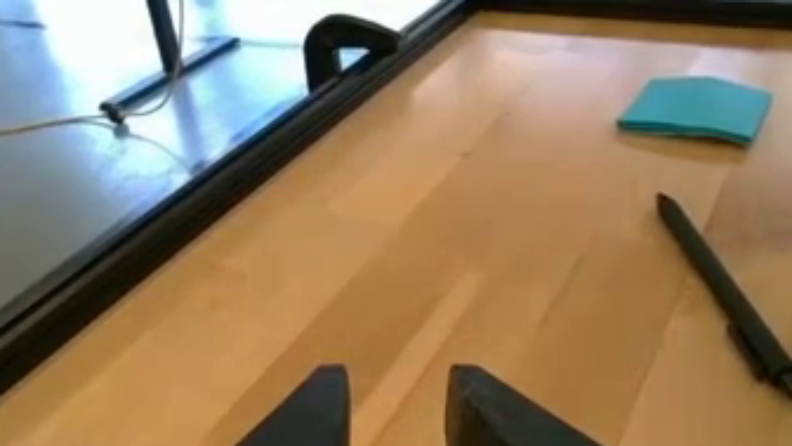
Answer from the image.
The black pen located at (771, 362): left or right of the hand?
Looks like right.
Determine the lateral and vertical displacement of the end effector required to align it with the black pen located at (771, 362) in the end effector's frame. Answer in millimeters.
Shift 157 millimeters right and 75 millimeters down.
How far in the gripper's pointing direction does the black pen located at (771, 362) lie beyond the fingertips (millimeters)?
About 163 millimeters.
